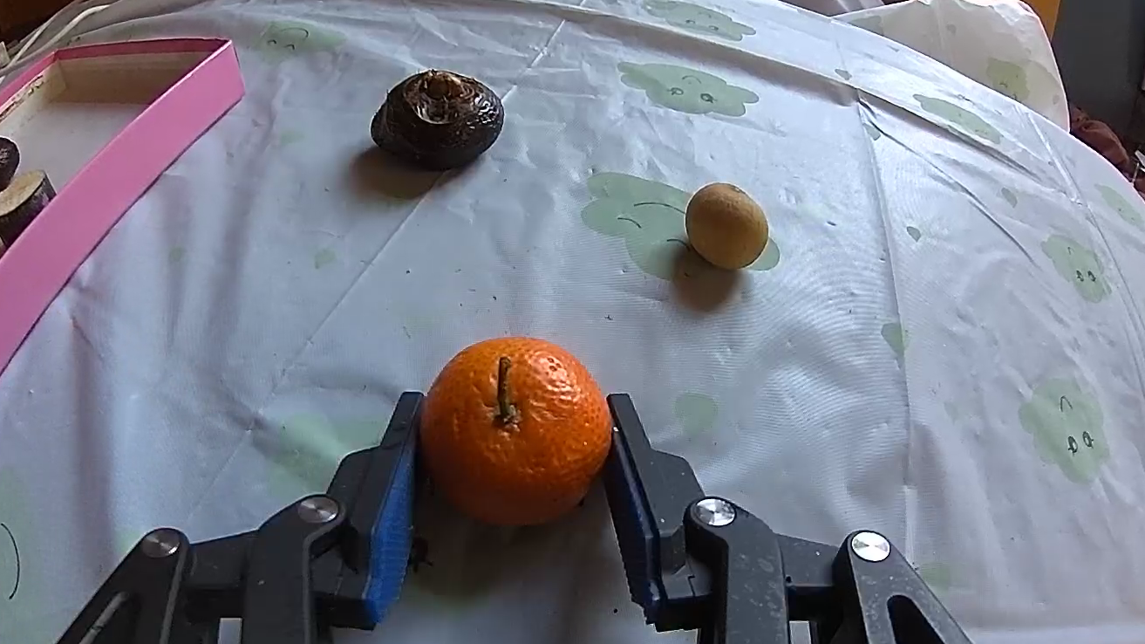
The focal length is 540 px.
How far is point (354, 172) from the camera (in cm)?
19.2
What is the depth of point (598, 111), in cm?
21.8
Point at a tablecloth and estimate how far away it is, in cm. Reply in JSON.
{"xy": [910, 359], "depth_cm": 13.3}
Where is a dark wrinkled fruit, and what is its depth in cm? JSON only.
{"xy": [436, 117], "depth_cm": 18.2}
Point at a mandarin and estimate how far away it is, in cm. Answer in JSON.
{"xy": [514, 428], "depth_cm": 9.2}
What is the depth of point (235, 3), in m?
0.33
